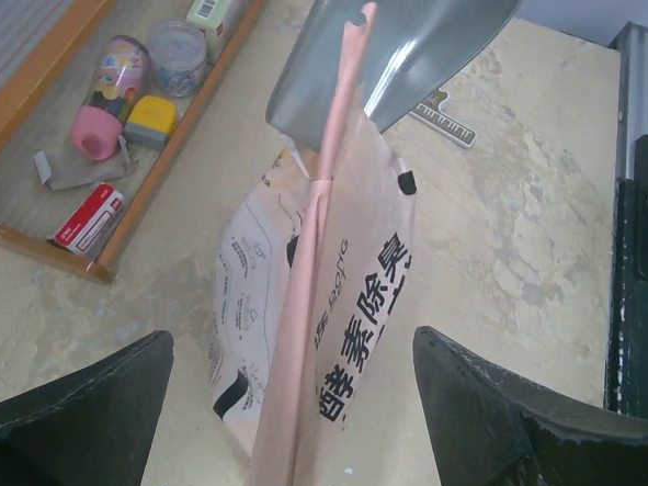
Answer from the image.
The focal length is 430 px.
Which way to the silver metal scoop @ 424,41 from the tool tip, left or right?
right

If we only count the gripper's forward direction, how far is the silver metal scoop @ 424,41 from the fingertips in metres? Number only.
0.134

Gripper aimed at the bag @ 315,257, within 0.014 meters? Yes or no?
No.

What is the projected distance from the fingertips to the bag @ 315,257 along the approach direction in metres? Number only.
0.015

